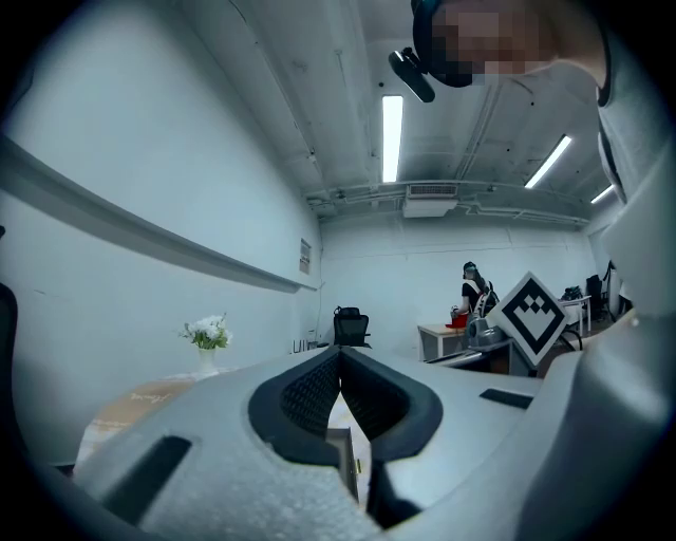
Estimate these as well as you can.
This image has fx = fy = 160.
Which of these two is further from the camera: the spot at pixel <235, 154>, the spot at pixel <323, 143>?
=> That's the spot at pixel <323, 143>.
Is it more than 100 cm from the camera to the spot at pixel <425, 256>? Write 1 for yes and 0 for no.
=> 1
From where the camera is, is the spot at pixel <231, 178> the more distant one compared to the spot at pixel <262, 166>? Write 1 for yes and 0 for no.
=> 0
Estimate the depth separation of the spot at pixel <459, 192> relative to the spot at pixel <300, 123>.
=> Something like 103 cm.
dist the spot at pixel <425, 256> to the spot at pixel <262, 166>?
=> The distance is about 305 cm.
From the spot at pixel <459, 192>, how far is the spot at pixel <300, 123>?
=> Best guess: 300 cm.
